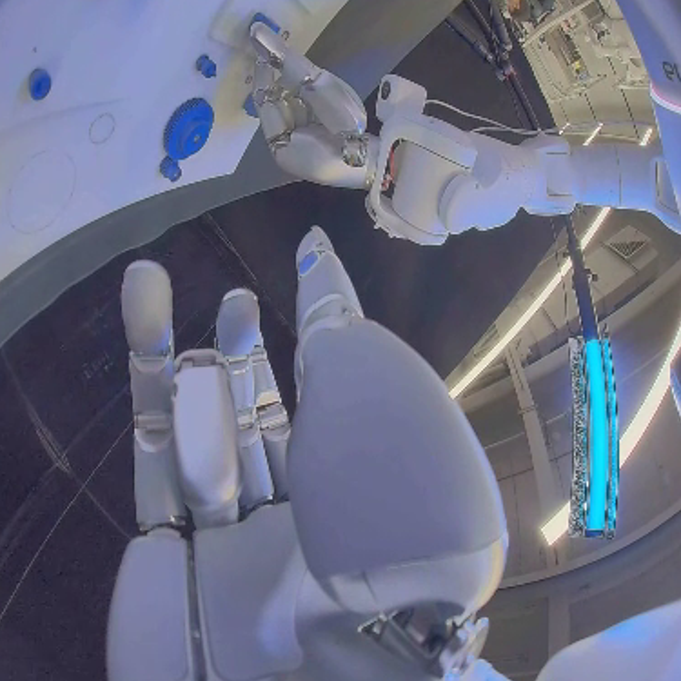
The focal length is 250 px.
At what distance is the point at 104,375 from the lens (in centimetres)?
49.3

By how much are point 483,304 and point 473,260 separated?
0.204 meters

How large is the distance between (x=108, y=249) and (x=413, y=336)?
47.88 inches

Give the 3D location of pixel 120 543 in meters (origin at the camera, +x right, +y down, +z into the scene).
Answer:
(-0.590, 0.443, 0.404)

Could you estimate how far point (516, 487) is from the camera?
6.973 feet

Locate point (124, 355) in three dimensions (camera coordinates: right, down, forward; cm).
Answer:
(-64.1, 2.9, 55.4)

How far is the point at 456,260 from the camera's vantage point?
1.113m

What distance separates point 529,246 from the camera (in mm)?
1089

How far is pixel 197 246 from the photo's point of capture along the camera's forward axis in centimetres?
76.9

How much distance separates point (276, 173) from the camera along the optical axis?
0.528m

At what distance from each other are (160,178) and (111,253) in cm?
10.1

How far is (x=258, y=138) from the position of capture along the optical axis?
1.134ft

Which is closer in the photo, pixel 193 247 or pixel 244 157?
pixel 244 157

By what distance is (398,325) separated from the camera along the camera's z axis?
3.974 ft

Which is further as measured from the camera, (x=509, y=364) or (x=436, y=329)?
(x=509, y=364)

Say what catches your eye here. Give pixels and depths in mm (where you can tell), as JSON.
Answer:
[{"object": "disc", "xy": [191, 126], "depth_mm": 182}, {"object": "board", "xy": [2, 191]}]

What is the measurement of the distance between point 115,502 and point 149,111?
0.743 m

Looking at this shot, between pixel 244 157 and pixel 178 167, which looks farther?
pixel 244 157
